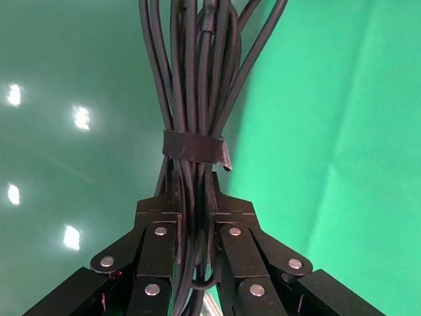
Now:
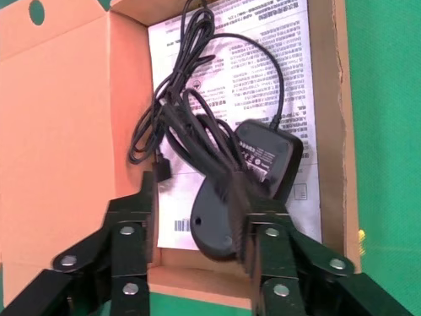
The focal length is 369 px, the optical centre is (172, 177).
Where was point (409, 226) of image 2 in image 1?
out of view
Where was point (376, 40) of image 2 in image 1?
out of view
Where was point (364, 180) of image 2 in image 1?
out of view
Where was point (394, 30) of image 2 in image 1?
out of view
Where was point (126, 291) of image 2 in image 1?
on the gripper
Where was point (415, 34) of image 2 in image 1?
out of view
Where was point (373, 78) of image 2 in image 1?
out of view
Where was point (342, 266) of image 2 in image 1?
on the gripper
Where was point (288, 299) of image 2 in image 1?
on the gripper
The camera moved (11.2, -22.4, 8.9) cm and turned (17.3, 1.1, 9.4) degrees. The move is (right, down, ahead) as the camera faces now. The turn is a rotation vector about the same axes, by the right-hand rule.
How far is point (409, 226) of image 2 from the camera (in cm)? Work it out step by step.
Same point in image 1: out of view, so can't triangulate
Depth by eye: about 21.1 cm
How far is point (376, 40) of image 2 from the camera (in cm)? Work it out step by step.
Same point in image 1: out of view, so can't triangulate
Depth by eye: about 21.7 cm
